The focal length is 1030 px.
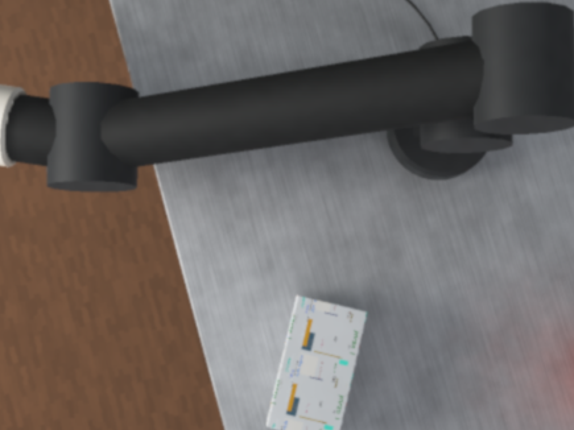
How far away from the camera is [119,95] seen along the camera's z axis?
908 mm

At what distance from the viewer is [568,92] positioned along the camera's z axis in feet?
2.52

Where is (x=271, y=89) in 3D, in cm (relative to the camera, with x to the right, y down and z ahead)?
(-1.3, -10.4, 84.6)

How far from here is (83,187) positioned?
0.94 m

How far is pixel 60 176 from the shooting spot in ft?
2.94

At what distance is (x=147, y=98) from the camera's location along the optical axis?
2.943 ft

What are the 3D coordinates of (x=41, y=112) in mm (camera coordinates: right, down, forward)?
(-216, -90, 910)

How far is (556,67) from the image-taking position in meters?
0.77

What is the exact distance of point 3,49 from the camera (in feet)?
6.32

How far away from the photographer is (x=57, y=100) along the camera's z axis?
2.977 ft

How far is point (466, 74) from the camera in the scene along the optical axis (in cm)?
78.8

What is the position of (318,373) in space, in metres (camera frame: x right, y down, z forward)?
(0.030, 0.148, 0.964)
